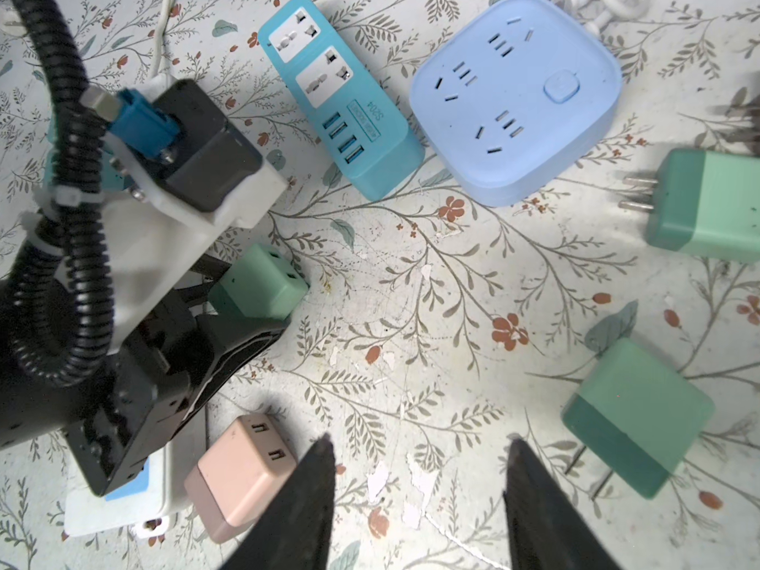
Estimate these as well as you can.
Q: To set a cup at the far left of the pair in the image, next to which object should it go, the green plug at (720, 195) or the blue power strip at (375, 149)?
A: the blue power strip
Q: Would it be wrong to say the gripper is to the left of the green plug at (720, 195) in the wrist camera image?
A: no
